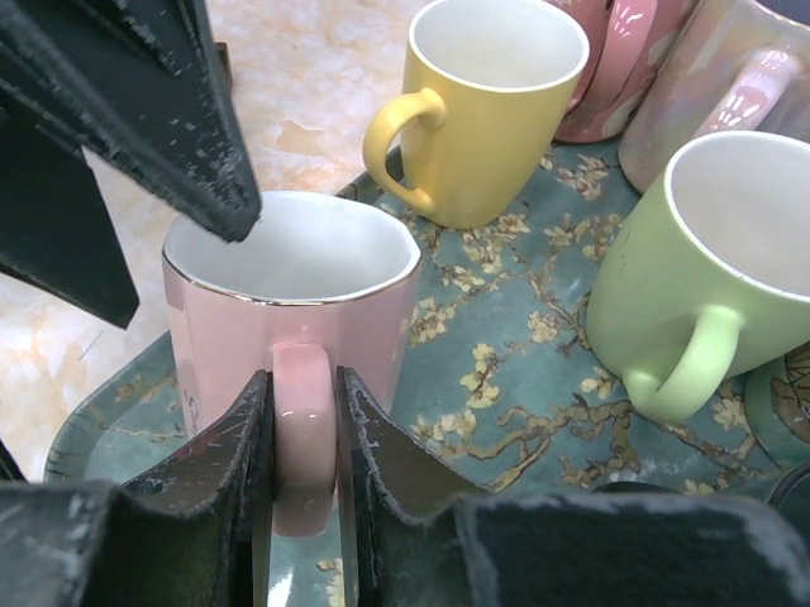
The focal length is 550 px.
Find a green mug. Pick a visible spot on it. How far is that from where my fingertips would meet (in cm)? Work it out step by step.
Where the fingertips would meet: at (309, 383), depth: about 14.9 cm
Green mug: at (724, 240), depth: about 24.9 cm
Forward = object depth - fingertip depth = 24.9 - 14.9 = 10.0 cm
Right of the fingertips: about 18.8 cm
Down from the fingertips: about -5.1 cm
Total distance = sqrt(forward^2 + right^2 + down^2) = sqrt(10.0^2 + 18.8^2 + (-5.1)^2) = 21.9 cm
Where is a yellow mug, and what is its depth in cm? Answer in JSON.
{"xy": [471, 106], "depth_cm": 23.5}
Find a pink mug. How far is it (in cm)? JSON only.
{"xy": [287, 304], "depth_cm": 14.2}
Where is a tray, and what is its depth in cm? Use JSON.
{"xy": [509, 380], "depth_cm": 27.0}
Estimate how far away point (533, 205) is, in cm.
32.9
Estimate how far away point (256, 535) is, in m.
0.09
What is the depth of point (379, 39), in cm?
42.4
